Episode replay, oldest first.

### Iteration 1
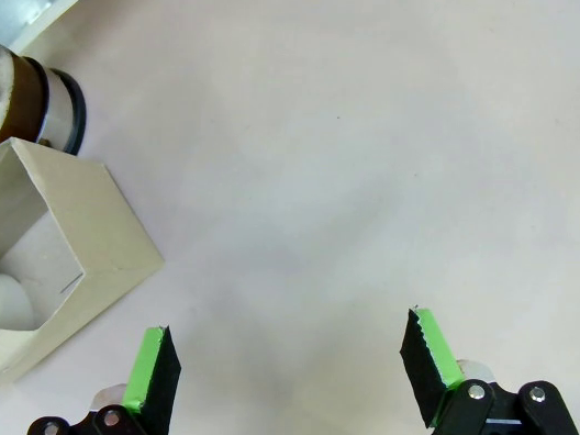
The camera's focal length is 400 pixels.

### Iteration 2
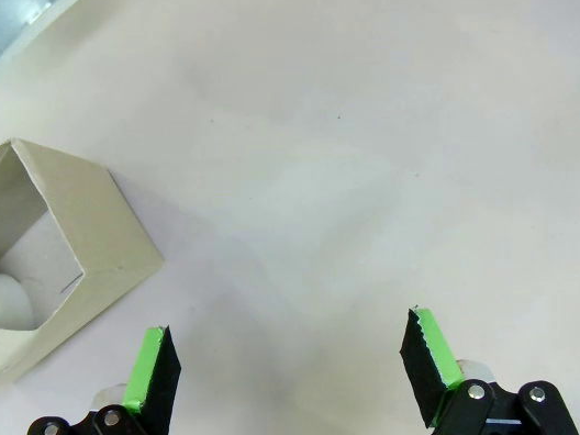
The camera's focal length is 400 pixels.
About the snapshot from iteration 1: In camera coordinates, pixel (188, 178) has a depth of 24.9 centimeters.

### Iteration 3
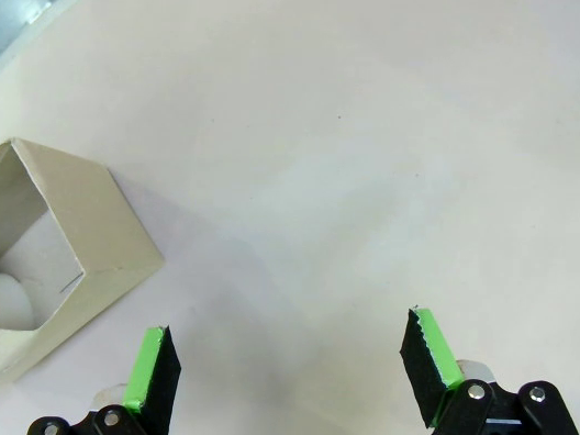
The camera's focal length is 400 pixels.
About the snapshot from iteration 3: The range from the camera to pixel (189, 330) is 24.0 centimeters.
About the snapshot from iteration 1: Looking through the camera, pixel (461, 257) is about 23.1 centimeters away.

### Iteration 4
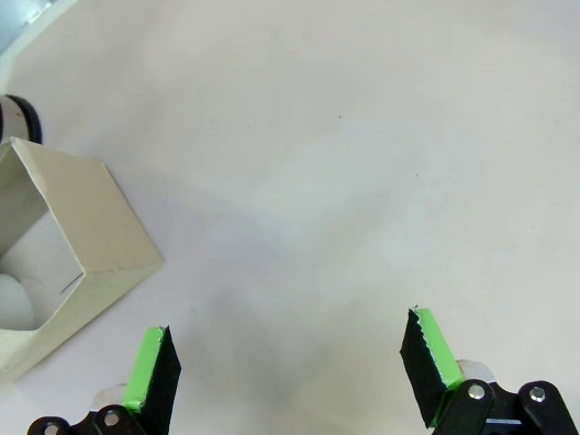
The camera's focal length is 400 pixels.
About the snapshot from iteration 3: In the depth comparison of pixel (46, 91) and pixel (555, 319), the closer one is pixel (555, 319).
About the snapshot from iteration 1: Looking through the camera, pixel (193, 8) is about 26.1 centimeters away.
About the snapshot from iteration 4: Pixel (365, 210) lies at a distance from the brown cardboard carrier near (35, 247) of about 23.6 centimeters.
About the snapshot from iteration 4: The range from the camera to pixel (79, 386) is 24.2 centimeters.
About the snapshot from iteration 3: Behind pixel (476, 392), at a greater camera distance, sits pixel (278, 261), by 15.0 centimeters.
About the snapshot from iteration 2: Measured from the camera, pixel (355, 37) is 24.9 centimeters away.
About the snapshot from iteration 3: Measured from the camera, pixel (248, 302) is 23.9 centimeters away.
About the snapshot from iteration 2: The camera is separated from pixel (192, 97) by 25.4 centimeters.
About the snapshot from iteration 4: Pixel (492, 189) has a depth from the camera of 23.3 centimeters.
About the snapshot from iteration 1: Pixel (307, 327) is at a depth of 23.5 centimeters.
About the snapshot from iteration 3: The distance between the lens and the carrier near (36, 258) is 25.3 centimeters.
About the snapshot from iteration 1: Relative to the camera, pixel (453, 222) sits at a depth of 23.3 centimeters.
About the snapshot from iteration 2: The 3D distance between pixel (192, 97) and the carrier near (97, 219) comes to 10.7 centimeters.
